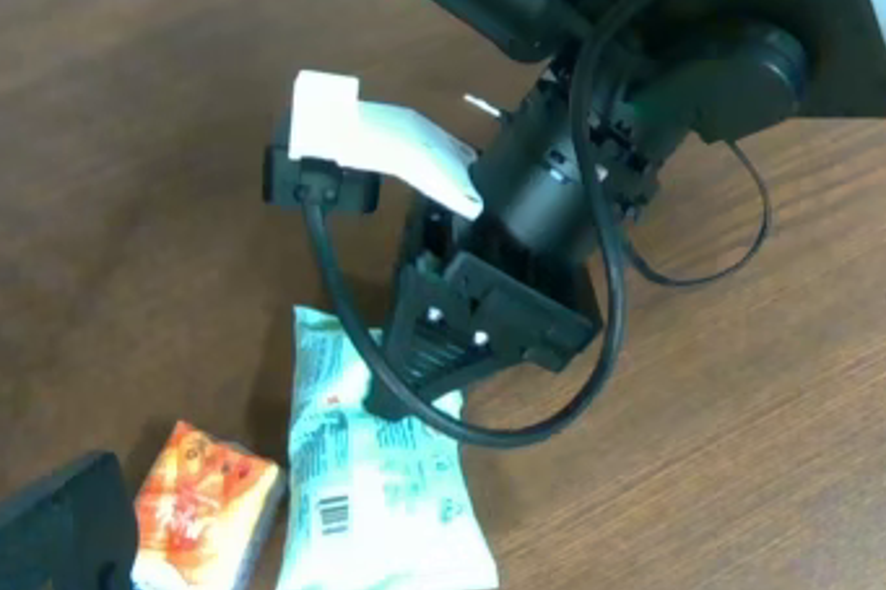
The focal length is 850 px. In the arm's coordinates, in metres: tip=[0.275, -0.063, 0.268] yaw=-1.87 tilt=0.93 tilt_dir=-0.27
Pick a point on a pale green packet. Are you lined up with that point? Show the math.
Pale green packet: pixel (385, 544)
Spot straight below the gripper: (573, 587)
Gap right in the picture ≈ -0.072 m
Gap up in the picture ≈ 0.013 m
Picture right, in the arm's axes = (cos(yaw), sin(yaw)) = (cos(-1.87), sin(-1.87)) = (-0.295, -0.956)
Picture up, in the arm's axes = (-sin(yaw), cos(yaw)) = (0.956, -0.295)
Move = gap right × picture right + gap up × picture up = -0.072 × (-0.295, -0.956) + 0.013 × (0.956, -0.295) = (0.034, 0.065) m
Target = tip + move = (0.275, -0.063) + (0.034, 0.065) = (0.309, 0.002) m
Distance to move = √(0.034² + 0.065²) = 0.073 m
Lined up (within 0.02 m)? 0.073 ≥ 0.02, so no
